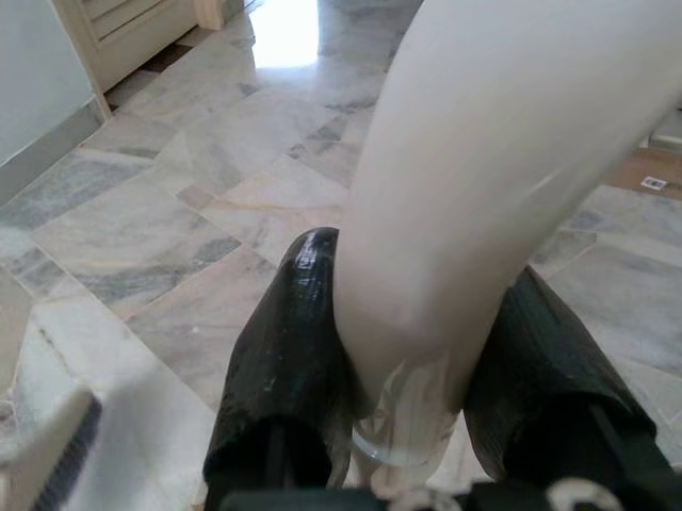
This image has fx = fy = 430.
How far off is the spot at x=176, y=263 from whoever took this picture? Report lengths in inches. Round it. Answer: 39
Tell me the distance between the camera and the spot at x=239, y=203. Report lengths in inches. Round it. Answer: 43
How far off is the spot at x=645, y=323 from whoever took this picture? Report lengths in inches. Round it. Answer: 35
From the camera's point of view, is the spot at x=198, y=182 or the spot at x=441, y=410 farther away? Answer: spot at x=198, y=182
Let me know the depth of the spot at x=588, y=190. Report lengths in inches. Round it. Answer: 3
